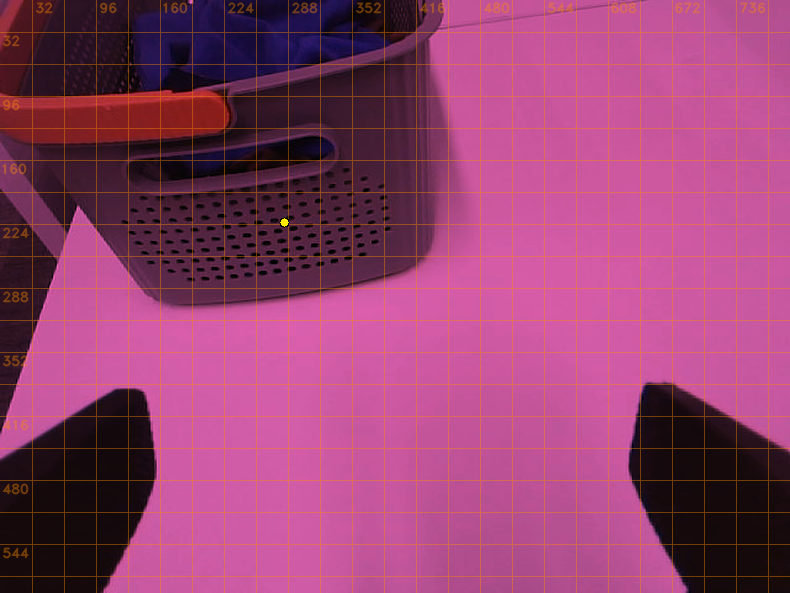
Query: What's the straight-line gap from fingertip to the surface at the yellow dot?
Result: Approximately 0.285 m
